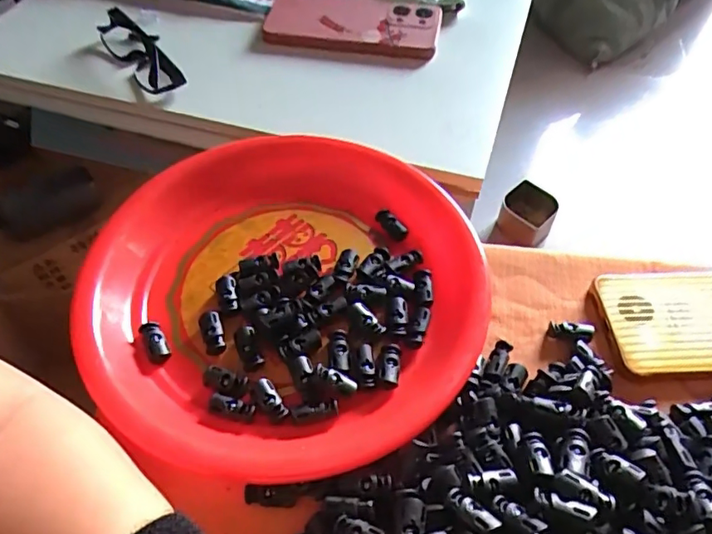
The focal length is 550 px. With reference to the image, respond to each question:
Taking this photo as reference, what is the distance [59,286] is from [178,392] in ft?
1.88

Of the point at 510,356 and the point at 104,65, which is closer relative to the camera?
the point at 510,356

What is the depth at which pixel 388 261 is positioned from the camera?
0.39 metres

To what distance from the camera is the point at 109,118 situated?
0.48 metres

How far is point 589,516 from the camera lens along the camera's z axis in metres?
0.24

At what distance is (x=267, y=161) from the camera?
43.4 cm

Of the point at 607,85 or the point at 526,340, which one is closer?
the point at 526,340

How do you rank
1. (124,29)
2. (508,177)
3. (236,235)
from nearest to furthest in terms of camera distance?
(236,235) < (124,29) < (508,177)

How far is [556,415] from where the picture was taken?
0.30 m

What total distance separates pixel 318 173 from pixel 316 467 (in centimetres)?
23.0

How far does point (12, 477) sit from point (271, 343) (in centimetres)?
14.7

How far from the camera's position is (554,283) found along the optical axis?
39.2cm

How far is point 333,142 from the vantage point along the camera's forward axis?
0.43 meters

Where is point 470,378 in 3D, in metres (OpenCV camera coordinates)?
(0.068, 0.066, 0.327)

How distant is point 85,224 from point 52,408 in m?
0.58

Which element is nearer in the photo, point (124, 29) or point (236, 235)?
point (236, 235)

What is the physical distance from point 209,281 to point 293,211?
8.6 centimetres

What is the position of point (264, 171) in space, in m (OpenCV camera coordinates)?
(-0.072, -0.075, 0.431)

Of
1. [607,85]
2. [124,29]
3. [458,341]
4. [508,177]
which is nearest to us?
[458,341]

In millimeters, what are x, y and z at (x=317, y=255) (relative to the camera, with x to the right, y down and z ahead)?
(-27, -8, 380)

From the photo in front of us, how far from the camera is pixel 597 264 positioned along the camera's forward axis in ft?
1.29

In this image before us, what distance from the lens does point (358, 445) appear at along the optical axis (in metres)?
0.29

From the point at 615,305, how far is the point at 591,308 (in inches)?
0.62
